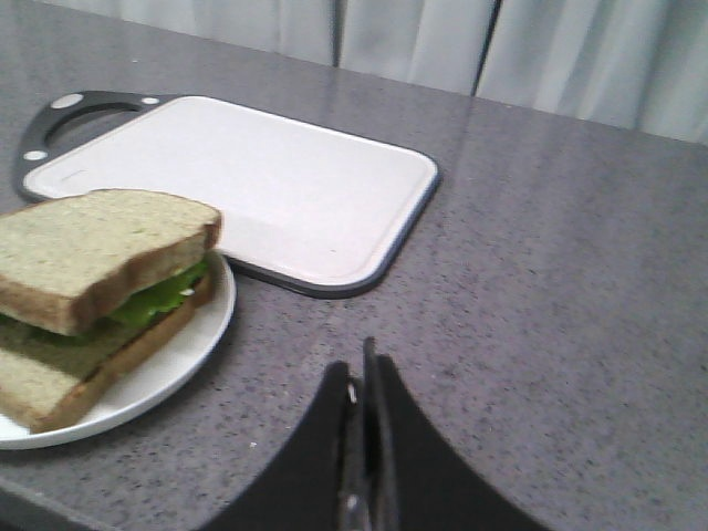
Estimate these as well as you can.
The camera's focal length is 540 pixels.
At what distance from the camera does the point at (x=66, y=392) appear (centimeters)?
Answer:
It's about 26.8 cm away.
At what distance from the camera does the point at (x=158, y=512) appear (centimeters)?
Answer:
It's about 24.6 cm away.
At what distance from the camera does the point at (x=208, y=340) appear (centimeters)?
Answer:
It's about 31.6 cm away.
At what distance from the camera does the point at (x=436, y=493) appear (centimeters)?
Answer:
It's about 6.8 cm away.
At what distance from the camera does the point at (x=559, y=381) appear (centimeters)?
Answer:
It's about 33.1 cm away.
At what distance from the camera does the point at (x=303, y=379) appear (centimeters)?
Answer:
It's about 31.3 cm away.
